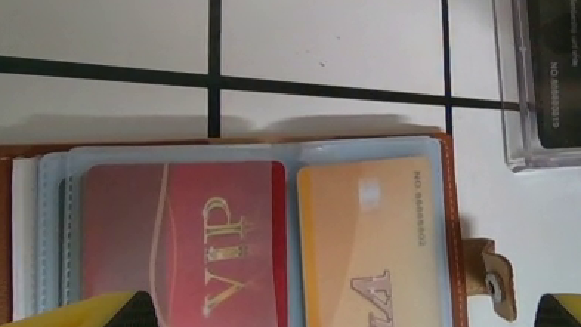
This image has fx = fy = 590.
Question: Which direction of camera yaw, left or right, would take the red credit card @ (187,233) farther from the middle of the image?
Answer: Right.

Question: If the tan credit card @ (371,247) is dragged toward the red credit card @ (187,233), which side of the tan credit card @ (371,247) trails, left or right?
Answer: Right.

